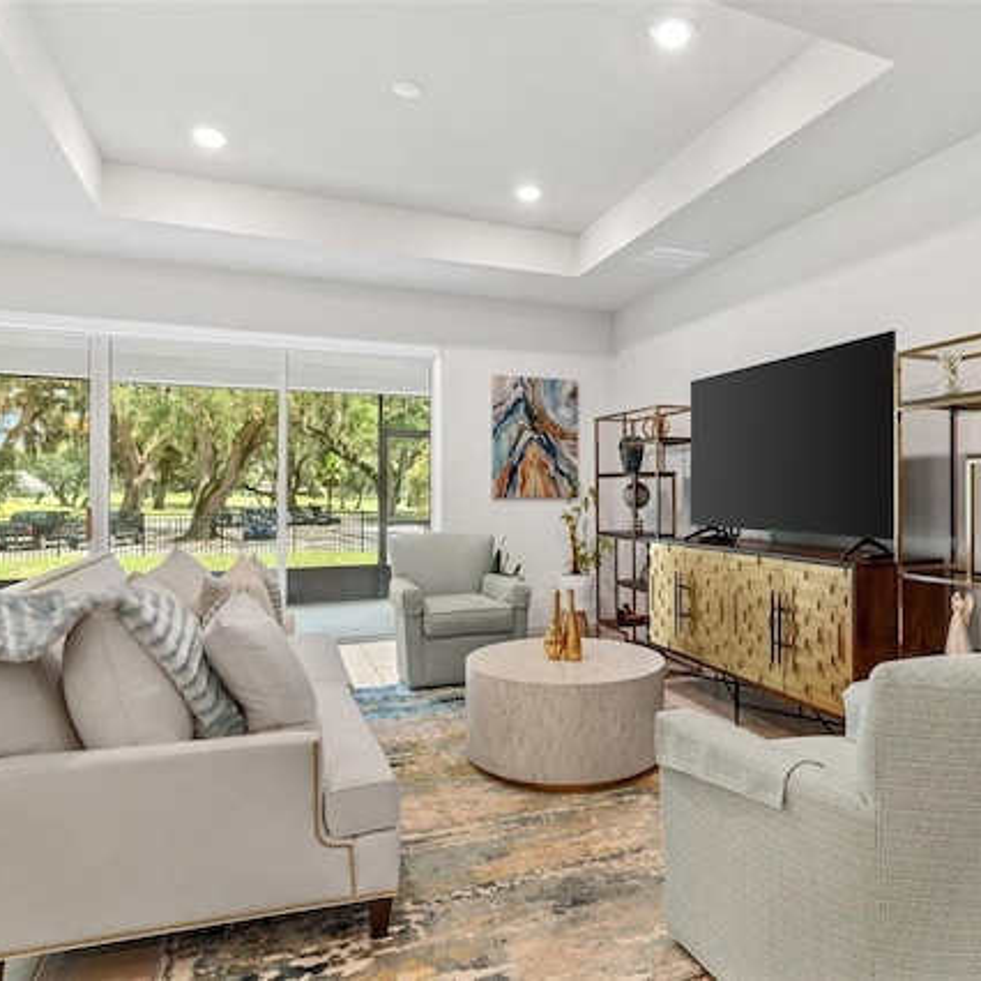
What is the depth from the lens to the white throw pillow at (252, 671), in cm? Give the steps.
Edges: (231, 592), (312, 727)
Physical size across the view ≈ 41.0 cm
Size in pixels = √((312 - 231)² + (727 - 592)²) = 157 px
Focal length ≈ 750 px
Distance = focal length · physical size / size in pixels = 750 · 41.0 / 157 = 195.9 cm
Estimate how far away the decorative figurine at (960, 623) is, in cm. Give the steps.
Edges: (960, 591), (959, 655)
Physical size across the view ≈ 24.2 cm
Size in pixels = √((960 - 959)² + (655 - 591)²) = 64 px
Distance = focal length · physical size / size in pixels = 750 · 24.2 / 64 = 283.6 cm
